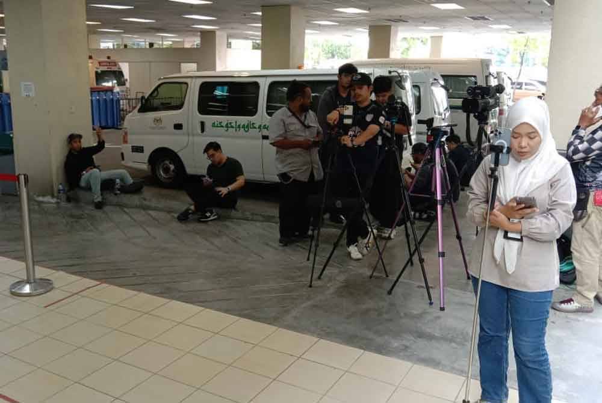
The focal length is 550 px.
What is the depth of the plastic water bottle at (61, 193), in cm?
814.8
